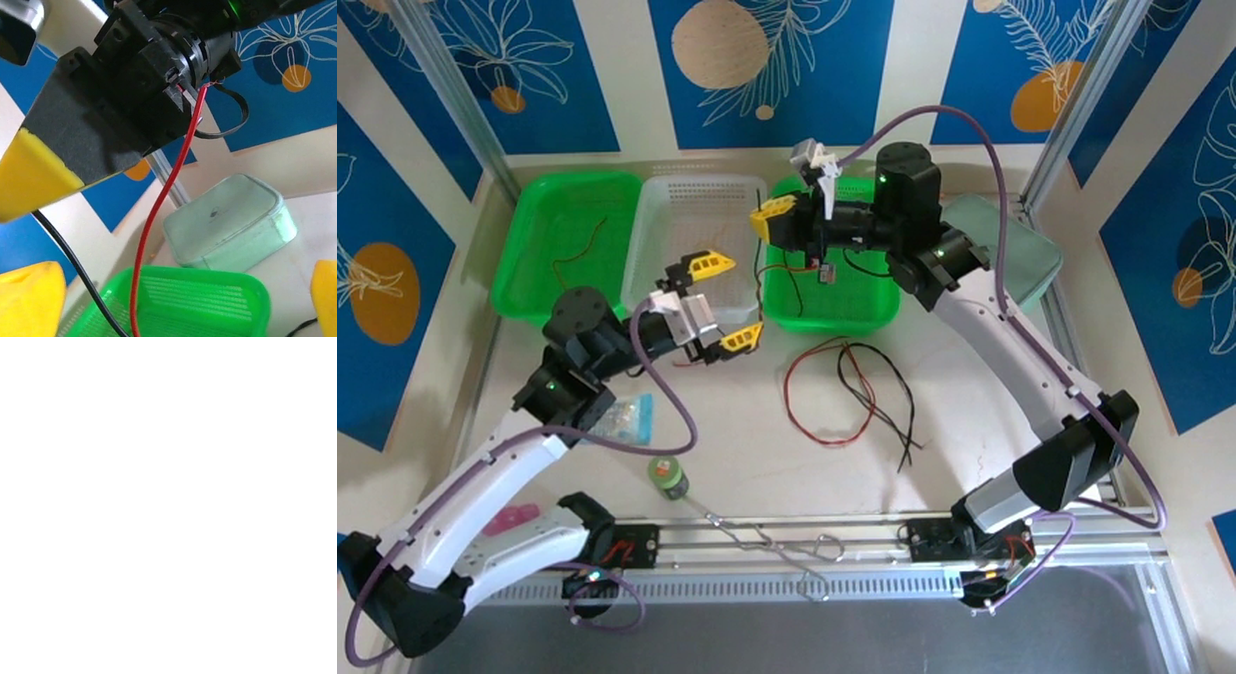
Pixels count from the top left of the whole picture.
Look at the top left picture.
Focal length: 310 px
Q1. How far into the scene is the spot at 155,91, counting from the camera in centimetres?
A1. 14.7

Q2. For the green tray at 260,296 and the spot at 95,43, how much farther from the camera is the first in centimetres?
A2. 27.0

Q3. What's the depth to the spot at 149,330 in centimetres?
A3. 61.4

